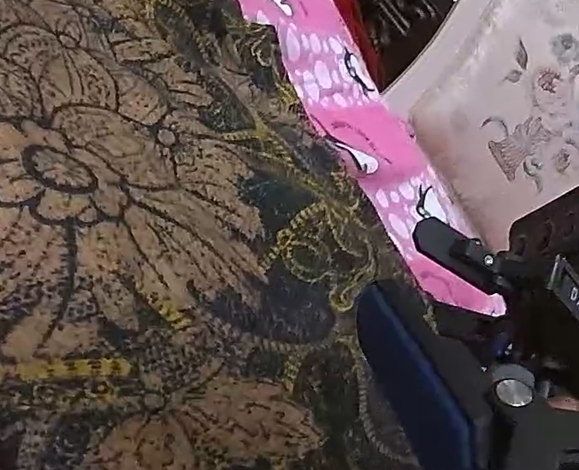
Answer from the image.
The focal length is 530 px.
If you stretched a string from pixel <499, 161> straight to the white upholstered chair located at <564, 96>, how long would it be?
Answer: ~0.14m.
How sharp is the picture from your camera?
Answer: Slightly soft and grainy
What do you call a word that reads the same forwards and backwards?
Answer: A word that reads the same in both directions is called a palindrome.
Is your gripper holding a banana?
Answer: No
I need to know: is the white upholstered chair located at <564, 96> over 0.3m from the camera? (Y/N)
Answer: Y.
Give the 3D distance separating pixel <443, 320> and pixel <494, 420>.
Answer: ~0.25m.
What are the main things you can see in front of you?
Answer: A floral-patterned cloth, a pink patterned strip, a pale embroidered chair and a black gripper
